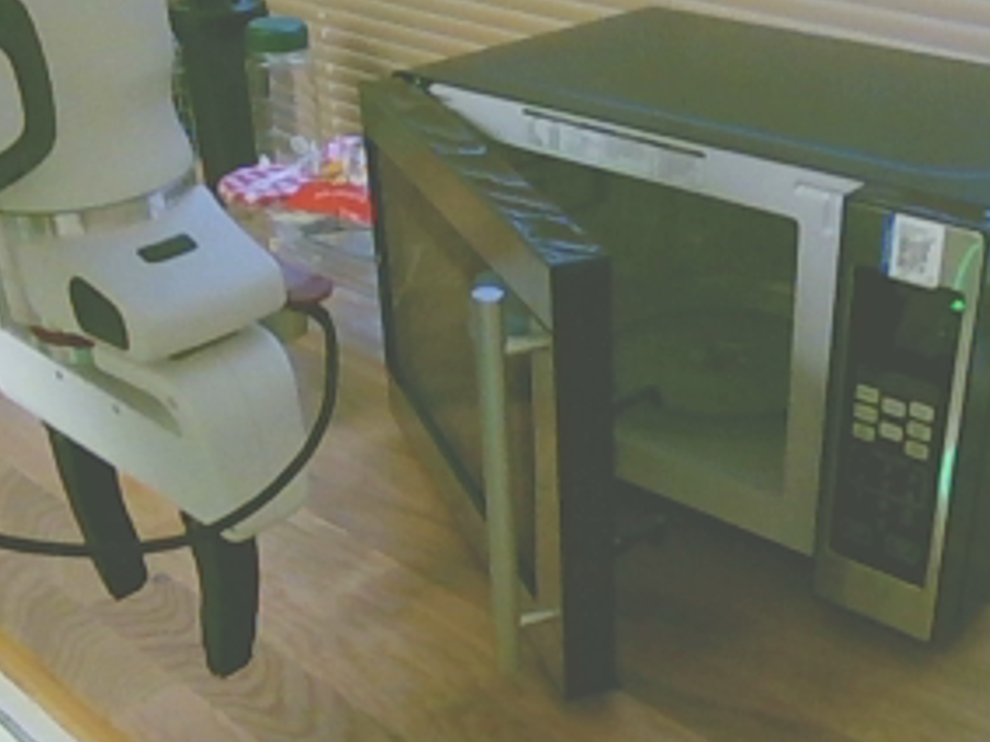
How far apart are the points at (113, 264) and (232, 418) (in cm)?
6.9
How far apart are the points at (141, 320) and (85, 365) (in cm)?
9.8
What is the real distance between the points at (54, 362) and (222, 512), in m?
0.118
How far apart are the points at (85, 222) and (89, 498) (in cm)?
17.6
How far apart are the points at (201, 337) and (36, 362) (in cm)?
13.7
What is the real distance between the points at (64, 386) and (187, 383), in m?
0.115
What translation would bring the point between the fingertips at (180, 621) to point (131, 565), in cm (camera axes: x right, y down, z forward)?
-2.9, -2.5, 1.7
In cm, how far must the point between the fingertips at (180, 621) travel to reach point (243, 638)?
5.1
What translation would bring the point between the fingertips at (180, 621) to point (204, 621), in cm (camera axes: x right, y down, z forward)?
2.6, -0.5, -4.7
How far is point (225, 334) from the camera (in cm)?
51.2
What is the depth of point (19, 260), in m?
0.513
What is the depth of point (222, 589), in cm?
59.3
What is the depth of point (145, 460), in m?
0.563
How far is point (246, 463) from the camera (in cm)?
52.4
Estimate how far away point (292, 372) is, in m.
0.532
